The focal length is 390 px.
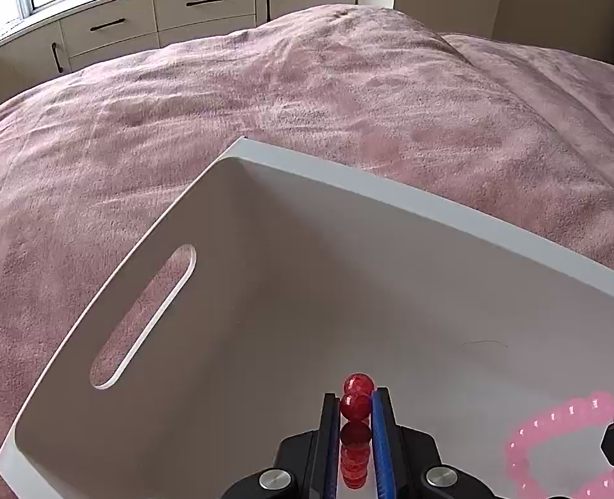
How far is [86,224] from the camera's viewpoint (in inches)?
11.26

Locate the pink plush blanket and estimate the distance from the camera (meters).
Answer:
[88, 139], 0.369 meters

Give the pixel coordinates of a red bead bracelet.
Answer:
(355, 443)

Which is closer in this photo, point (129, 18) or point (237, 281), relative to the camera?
point (237, 281)

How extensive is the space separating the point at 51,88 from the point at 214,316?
511 mm

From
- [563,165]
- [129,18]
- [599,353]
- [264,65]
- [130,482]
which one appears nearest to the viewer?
[599,353]

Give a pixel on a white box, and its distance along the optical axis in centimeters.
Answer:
(133, 273), 15.4 centimeters

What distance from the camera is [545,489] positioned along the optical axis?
154 millimetres

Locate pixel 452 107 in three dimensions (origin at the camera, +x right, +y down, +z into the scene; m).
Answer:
(0.123, -0.128, 0.313)

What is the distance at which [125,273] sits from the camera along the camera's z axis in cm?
15.0

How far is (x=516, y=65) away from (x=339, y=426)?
654 millimetres

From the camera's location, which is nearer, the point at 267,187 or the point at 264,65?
the point at 267,187

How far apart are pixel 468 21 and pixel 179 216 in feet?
4.315

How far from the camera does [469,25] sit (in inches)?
42.92

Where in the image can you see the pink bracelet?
(556, 456)

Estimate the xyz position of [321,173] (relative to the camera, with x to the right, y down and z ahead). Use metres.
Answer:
(0.006, -0.033, 0.168)

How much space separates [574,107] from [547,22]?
3.820ft

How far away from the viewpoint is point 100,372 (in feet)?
0.693

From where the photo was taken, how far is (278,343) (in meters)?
0.228

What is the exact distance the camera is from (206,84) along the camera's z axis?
422 millimetres

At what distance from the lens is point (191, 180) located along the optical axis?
317mm
